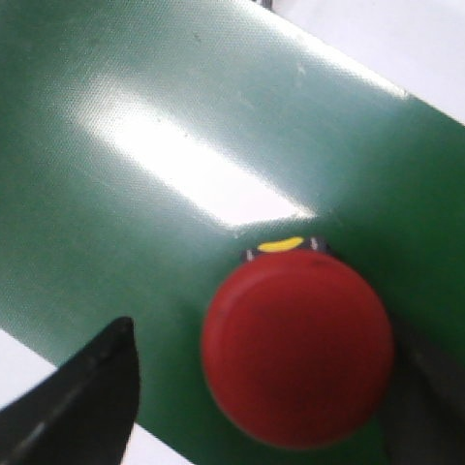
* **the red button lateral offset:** 0.7 cm to the right
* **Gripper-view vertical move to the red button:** up
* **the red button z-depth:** 9.7 cm
